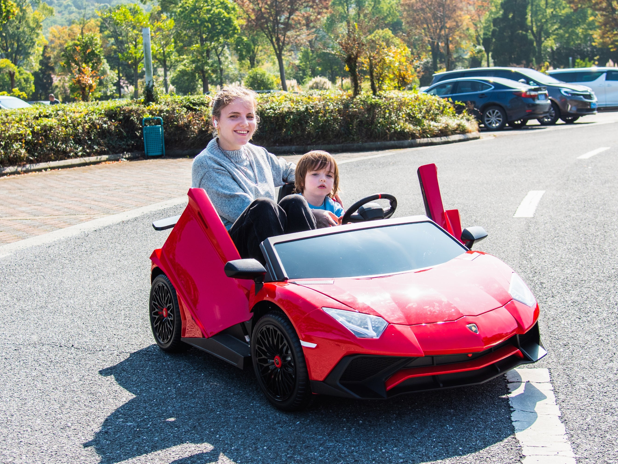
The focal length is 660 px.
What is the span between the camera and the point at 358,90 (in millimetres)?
17039

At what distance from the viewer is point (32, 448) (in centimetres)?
297

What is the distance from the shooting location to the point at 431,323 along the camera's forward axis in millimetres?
2907

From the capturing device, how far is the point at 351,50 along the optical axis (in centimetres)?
1703

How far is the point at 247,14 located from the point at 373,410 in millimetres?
50020

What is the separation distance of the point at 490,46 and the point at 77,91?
144 ft

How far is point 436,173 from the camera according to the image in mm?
4233

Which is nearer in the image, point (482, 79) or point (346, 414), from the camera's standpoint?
point (346, 414)

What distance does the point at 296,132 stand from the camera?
644 inches

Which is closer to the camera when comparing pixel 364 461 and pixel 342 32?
pixel 364 461

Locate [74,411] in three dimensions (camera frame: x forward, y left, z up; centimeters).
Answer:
(336, 119, -91)

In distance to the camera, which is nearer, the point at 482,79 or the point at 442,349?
the point at 442,349

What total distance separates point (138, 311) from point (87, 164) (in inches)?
429

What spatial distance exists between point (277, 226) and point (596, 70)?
25.7m

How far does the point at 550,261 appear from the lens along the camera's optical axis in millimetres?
5736

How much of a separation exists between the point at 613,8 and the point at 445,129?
35280mm

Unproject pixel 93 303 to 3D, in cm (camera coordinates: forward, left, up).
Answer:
(523, 170, -57)

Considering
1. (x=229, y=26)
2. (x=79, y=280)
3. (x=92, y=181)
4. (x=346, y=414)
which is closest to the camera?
(x=346, y=414)

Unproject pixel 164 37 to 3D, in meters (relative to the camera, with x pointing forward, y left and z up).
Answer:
(58.61, 12.82, 17.21)

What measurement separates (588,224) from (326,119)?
9787 mm

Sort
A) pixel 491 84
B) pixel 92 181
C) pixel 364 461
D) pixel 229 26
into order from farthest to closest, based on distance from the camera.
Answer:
pixel 229 26, pixel 491 84, pixel 92 181, pixel 364 461

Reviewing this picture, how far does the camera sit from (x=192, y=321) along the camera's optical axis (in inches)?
150

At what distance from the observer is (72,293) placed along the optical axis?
5553mm
